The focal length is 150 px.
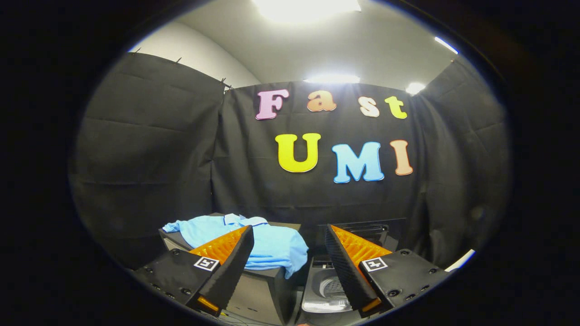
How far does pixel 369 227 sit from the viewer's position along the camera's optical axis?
40.8 centimetres

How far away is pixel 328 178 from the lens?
0.961m

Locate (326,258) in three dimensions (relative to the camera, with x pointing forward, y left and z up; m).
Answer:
(0.473, -0.133, -0.439)

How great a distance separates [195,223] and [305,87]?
4.105 feet

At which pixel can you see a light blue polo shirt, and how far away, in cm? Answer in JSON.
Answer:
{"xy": [272, 242], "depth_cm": 29.5}

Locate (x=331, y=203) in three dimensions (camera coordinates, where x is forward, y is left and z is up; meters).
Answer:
(0.934, -0.251, -0.296)

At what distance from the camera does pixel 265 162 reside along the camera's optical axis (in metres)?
0.995

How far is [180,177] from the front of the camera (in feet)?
2.269

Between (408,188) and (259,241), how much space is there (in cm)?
107.0

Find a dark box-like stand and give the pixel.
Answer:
(263, 288)

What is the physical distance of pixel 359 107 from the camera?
38.31 inches

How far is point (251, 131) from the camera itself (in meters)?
0.996

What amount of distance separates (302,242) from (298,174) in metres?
0.670

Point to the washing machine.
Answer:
(324, 289)

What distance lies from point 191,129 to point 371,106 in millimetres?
1350

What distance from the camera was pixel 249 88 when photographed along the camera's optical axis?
1.046m

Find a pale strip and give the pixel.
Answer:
(460, 261)

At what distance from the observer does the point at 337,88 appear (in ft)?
3.366

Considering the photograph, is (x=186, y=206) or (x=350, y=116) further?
(x=350, y=116)
